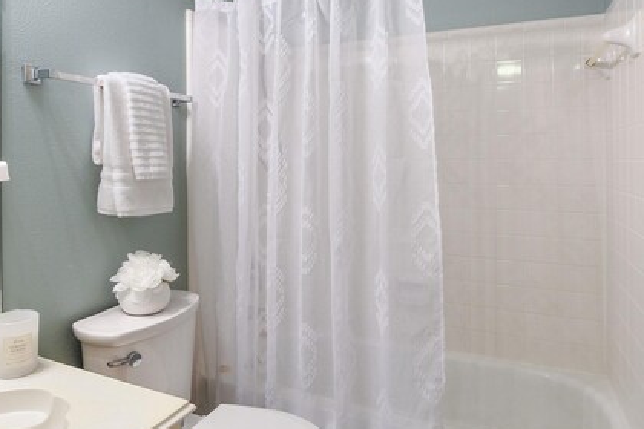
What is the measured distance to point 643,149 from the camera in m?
1.54

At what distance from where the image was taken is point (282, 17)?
1.57 metres

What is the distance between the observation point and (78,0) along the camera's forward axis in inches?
51.0

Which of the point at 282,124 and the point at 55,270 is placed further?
the point at 282,124

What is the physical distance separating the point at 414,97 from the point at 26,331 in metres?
1.22

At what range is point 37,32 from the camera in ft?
3.85

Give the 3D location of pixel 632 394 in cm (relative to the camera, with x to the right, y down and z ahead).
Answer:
(103, 60, 172)

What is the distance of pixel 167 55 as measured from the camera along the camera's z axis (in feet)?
5.49

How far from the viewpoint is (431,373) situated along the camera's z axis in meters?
1.51

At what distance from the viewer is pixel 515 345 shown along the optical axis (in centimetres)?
226

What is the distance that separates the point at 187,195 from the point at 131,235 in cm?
32

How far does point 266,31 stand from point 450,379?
1743 mm

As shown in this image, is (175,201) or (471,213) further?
(471,213)

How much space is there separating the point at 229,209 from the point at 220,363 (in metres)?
0.59

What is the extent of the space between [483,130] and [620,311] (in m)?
0.89

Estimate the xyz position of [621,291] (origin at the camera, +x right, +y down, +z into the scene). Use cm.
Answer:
(109, 28, 186)

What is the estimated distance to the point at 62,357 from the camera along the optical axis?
132 cm

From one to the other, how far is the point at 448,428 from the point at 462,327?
66 cm

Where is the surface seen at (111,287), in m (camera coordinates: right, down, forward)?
(-0.69, 0.24, 1.48)

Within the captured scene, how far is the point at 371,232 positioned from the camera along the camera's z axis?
1533 mm

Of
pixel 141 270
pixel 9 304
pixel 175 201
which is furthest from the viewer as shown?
pixel 175 201

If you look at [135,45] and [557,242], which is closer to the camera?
[135,45]

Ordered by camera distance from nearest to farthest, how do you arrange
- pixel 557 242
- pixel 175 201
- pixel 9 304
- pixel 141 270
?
pixel 9 304 < pixel 141 270 < pixel 175 201 < pixel 557 242
